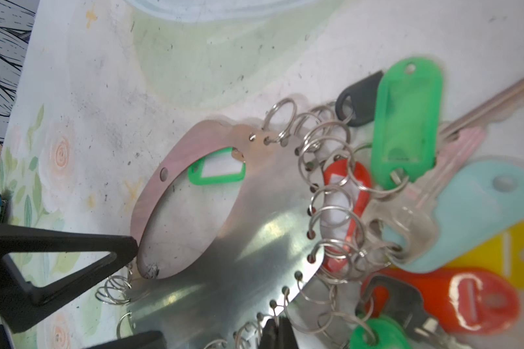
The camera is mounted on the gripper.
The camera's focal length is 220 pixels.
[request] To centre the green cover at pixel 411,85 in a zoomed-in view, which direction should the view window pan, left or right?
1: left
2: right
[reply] 2
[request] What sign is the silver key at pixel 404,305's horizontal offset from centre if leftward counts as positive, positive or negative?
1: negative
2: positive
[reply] 1
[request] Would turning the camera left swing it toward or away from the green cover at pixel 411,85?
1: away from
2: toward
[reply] 1
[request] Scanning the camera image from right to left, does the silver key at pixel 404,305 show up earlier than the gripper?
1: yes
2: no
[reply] 1
